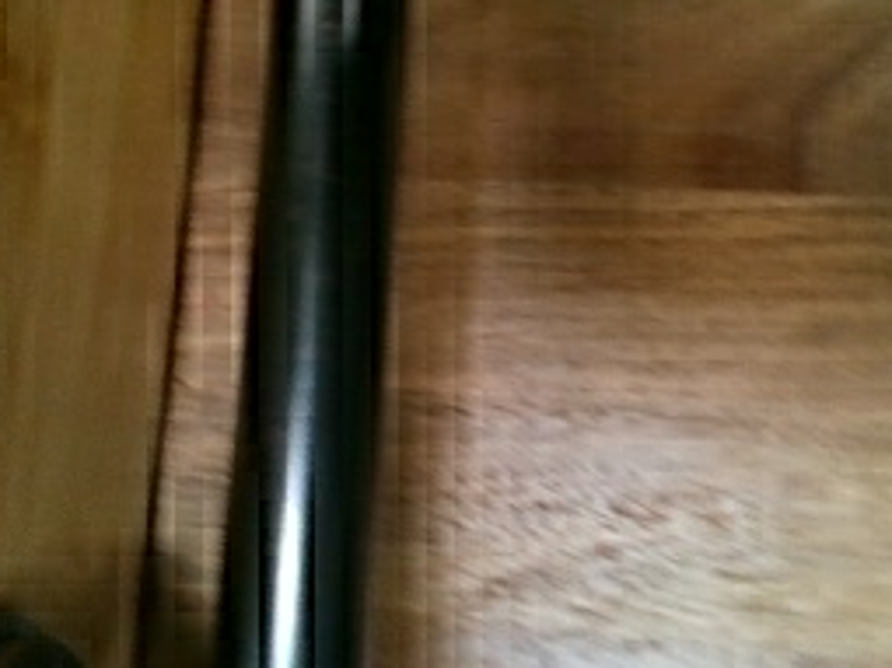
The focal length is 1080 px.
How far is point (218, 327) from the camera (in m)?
0.227
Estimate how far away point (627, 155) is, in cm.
22.5
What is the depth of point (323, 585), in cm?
14.6
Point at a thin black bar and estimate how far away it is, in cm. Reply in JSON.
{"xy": [292, 620], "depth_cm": 14.4}
